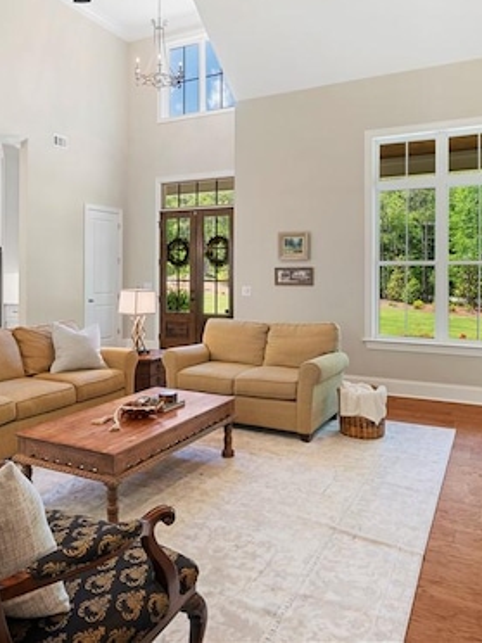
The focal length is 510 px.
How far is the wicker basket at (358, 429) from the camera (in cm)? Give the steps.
Endpoints: (339, 426), (384, 430)
Physical span: about 36.6 cm
Span in pixels = sqrt((384 - 339)^2 + (430 - 426)^2) = 45 px
Depth = focal length * physical span / span in pixels = 510 * 36.6 / 45 = 414.8 cm
